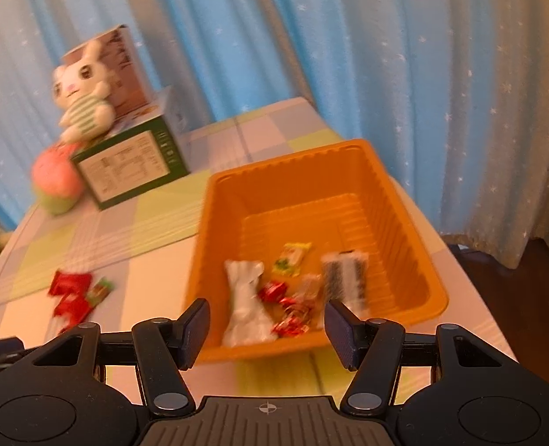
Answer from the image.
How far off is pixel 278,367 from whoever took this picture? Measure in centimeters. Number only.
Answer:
28.1
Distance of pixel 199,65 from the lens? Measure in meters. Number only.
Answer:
0.756
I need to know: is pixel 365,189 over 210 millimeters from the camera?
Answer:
Yes
